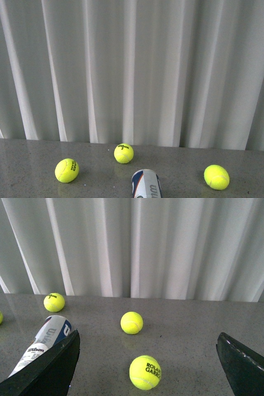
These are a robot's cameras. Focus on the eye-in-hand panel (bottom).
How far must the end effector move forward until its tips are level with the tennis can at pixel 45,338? That'd be 213 millimetres.
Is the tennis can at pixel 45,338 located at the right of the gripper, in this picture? No
